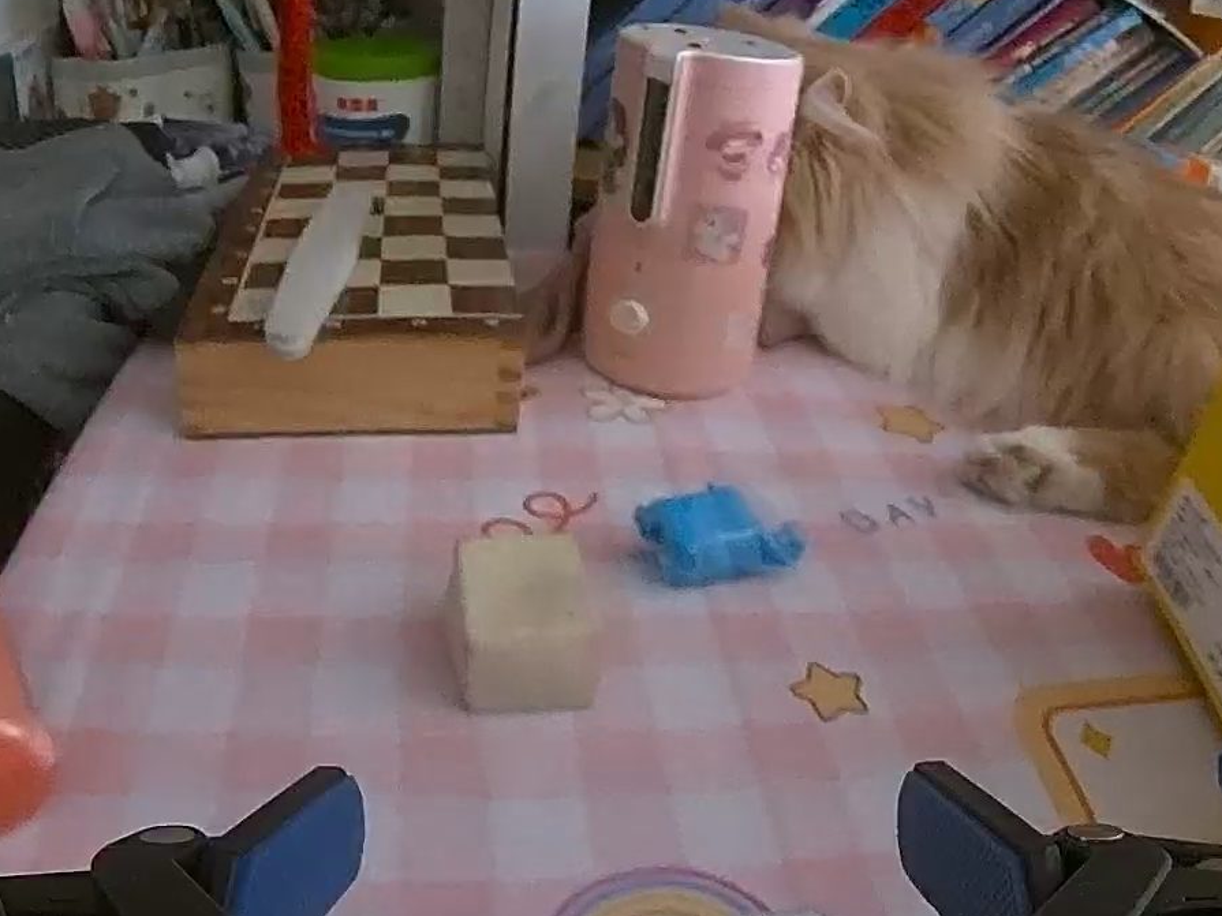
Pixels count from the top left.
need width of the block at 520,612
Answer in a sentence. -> To grasp the block at 520,612, the gripper must open about 4.3 cm.
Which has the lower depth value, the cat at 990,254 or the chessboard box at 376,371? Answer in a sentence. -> Looking at the cat at 990,254 and the chessboard box at 376,371, what sits nearer the lens is the chessboard box.
